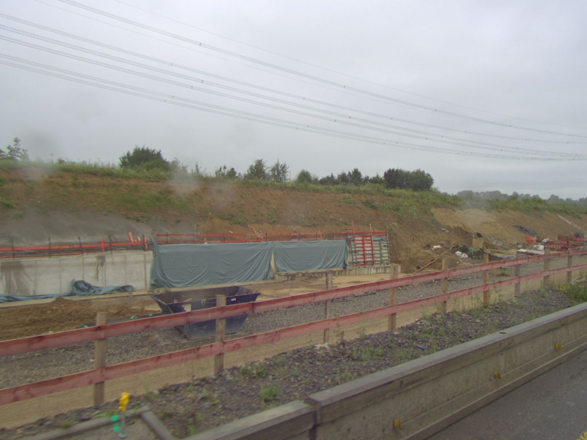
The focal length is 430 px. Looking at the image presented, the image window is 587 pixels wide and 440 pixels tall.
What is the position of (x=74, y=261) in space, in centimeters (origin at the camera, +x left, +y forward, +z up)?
(1345, 2619, -244)

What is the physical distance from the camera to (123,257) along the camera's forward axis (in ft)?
92.1

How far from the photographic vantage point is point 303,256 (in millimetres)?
37674

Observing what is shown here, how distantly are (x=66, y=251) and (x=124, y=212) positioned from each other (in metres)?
5.94

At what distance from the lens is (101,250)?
94.7 ft

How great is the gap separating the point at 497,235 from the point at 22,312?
193 feet

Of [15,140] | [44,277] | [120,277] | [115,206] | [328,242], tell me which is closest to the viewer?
[44,277]

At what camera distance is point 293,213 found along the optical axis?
1716 inches

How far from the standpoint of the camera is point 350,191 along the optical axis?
182ft

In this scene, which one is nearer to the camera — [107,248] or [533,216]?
[107,248]

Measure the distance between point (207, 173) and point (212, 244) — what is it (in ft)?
42.5

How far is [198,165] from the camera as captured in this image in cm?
4794

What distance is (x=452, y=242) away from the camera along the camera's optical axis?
5332cm

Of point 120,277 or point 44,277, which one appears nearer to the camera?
point 44,277

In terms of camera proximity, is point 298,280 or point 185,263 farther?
point 298,280

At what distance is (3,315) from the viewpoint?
736 inches

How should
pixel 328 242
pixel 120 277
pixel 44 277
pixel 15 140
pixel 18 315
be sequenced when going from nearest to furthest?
pixel 18 315, pixel 44 277, pixel 120 277, pixel 328 242, pixel 15 140

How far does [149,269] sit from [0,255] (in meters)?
8.64

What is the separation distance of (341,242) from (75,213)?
2284 centimetres

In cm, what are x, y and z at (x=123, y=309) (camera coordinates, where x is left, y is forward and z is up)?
(828, 2082, -418)

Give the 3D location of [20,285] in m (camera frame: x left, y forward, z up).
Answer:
(15.58, 24.24, -3.58)

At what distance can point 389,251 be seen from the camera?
148ft

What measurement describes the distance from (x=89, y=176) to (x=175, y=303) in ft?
79.3
